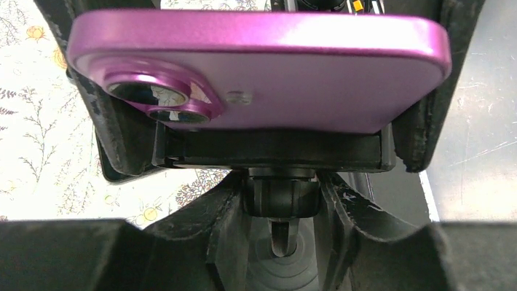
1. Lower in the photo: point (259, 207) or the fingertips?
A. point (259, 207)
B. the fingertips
A
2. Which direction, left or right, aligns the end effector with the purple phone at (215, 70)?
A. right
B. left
B
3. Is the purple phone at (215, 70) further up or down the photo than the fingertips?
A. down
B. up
B
